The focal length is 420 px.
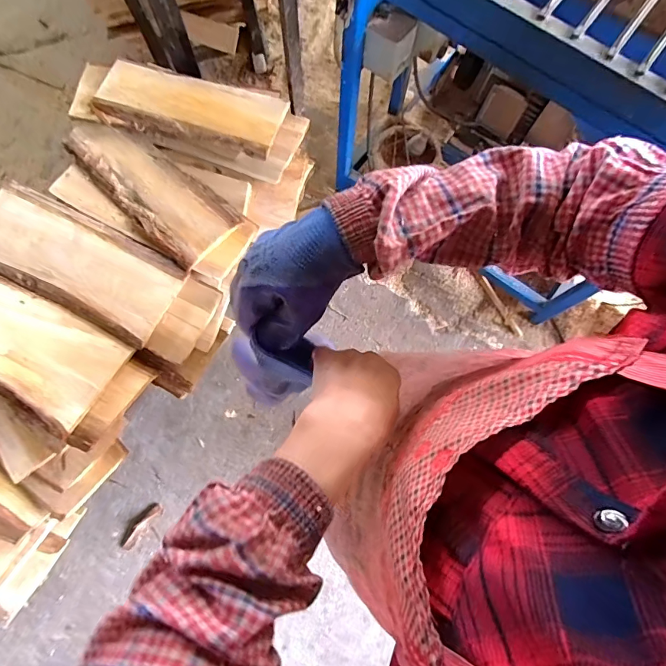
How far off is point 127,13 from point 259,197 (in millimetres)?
964

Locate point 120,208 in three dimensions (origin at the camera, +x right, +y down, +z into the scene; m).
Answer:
(-0.537, -0.314, 1.062)

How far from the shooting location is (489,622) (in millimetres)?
182

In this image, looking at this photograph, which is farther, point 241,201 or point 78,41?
point 78,41

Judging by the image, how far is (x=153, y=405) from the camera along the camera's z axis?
1.411 m

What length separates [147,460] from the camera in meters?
1.339

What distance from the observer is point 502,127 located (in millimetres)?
1392

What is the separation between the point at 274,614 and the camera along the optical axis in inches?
8.50

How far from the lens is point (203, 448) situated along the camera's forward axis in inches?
53.16

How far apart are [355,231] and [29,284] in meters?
1.049

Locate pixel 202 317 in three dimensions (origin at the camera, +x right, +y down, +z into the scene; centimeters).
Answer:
(-31.6, -3.6, 101.7)

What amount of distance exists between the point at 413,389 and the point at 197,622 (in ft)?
1.054

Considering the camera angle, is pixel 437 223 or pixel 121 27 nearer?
pixel 437 223

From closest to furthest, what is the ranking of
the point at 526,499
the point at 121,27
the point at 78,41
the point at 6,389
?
the point at 526,499
the point at 6,389
the point at 121,27
the point at 78,41

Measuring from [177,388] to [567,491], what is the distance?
0.967 meters

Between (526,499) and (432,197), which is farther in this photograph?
(432,197)

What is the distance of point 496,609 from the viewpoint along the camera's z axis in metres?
0.184

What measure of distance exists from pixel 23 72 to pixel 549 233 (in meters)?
2.331

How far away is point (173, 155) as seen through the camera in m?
1.106

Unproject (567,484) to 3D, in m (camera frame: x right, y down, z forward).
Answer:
(0.110, 0.071, 0.198)

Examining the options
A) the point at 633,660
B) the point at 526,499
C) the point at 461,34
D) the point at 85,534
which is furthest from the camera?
the point at 85,534

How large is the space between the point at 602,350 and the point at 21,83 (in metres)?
2.335

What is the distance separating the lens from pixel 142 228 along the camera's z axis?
3.421 ft
